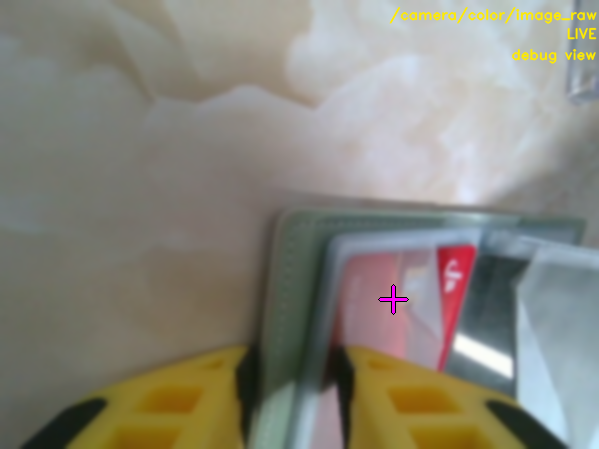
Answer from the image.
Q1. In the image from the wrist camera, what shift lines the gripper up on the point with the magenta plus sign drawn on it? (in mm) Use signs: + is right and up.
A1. (+27, +9)

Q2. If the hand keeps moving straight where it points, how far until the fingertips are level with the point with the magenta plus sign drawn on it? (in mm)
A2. 14

